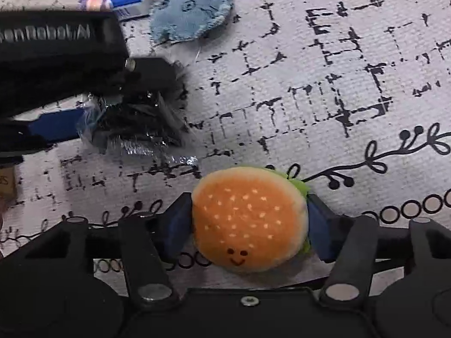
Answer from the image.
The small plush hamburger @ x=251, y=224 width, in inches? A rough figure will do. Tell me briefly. I'd put it at 2 inches.
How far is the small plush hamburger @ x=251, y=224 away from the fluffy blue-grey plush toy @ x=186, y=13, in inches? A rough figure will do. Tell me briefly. Around 5 inches, point to point.
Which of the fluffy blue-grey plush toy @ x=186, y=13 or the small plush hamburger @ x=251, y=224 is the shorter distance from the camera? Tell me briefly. The small plush hamburger is nearer.
